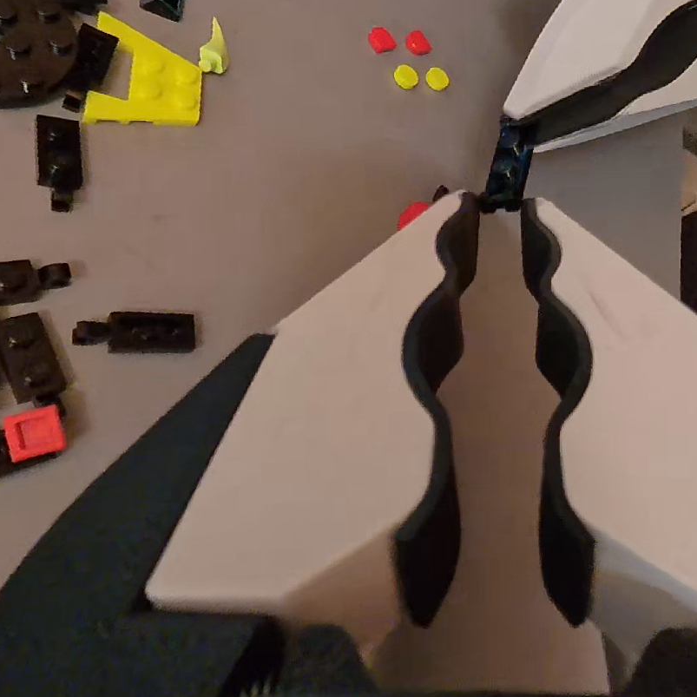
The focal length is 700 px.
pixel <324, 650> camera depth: 64 millimeters
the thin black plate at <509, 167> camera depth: 148 millimeters
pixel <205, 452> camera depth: 86 millimeters
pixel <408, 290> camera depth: 105 millimeters
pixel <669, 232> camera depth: 267 millimeters
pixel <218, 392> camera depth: 94 millimeters
